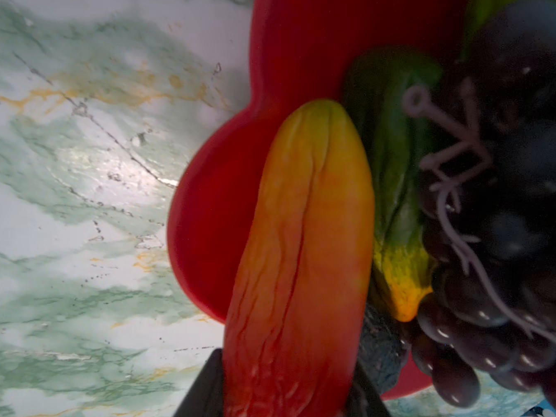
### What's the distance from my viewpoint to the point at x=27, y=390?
18.6 cm.

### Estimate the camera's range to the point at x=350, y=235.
7.9 cm.

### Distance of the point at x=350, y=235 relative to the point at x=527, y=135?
4.6 cm.

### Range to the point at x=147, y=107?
11.1 cm.

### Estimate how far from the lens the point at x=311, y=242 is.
7.8 cm.

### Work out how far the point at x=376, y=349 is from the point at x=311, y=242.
7.2 cm.

